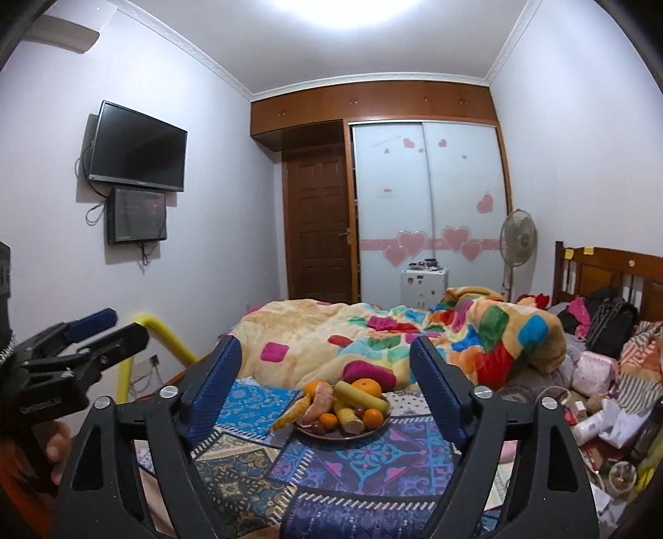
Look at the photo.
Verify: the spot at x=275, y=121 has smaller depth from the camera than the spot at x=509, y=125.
no
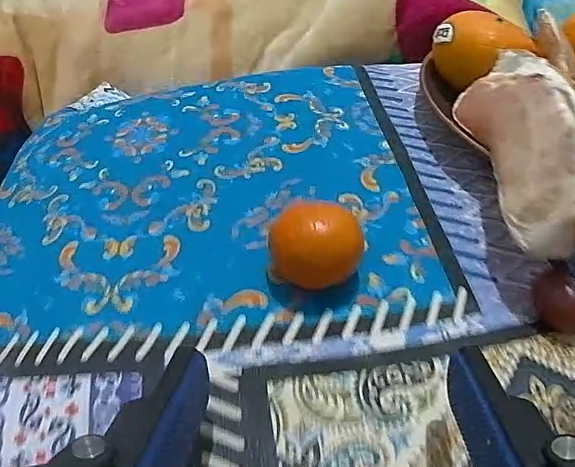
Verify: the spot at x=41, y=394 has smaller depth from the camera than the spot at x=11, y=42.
yes
